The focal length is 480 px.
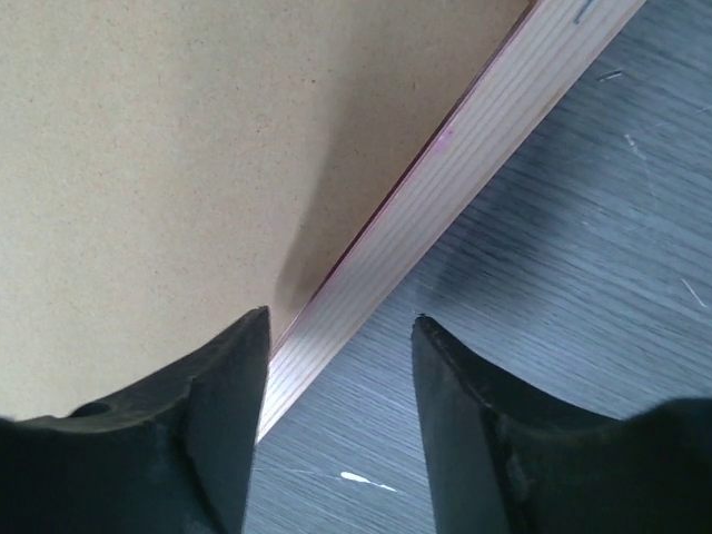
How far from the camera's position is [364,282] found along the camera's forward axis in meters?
0.140

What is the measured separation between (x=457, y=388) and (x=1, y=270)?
207mm

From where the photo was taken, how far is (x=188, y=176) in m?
0.157

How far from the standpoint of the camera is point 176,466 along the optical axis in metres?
0.065

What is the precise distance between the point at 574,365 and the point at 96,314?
0.186 m

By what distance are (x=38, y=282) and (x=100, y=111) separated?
0.089m

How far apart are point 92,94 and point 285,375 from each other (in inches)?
4.36

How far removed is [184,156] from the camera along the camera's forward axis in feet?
0.505

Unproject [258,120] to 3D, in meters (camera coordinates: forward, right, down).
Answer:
(0.142, -0.029, -0.043)

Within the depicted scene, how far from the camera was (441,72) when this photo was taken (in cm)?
12.4

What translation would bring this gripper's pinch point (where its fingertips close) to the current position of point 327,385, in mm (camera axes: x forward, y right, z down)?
(40, -5, 29)

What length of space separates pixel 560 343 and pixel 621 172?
0.185ft

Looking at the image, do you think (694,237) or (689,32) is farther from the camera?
(694,237)

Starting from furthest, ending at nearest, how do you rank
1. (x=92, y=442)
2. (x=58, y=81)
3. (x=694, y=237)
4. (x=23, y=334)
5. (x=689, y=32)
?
(x=23, y=334) > (x=58, y=81) > (x=694, y=237) > (x=689, y=32) > (x=92, y=442)

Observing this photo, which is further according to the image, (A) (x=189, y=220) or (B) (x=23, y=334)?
(B) (x=23, y=334)

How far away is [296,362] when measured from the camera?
15.9cm

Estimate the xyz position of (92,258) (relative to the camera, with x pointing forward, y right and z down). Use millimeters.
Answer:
(186, -103, -3)

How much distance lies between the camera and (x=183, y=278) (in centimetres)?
17.8

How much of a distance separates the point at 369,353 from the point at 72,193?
0.405 ft

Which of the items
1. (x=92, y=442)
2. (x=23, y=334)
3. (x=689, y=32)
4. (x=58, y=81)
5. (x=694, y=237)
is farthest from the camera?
(x=23, y=334)

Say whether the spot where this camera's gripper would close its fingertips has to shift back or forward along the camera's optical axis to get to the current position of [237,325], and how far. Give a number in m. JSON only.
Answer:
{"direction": "back", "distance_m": 0.021}

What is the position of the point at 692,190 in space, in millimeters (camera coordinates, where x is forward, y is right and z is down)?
(123, 85, -19)

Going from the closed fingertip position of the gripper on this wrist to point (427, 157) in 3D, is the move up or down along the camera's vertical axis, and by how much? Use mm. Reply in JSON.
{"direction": "up", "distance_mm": 45}

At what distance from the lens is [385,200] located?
14.1 centimetres

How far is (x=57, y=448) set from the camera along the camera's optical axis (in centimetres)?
4.3

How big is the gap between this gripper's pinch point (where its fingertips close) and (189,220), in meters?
0.064
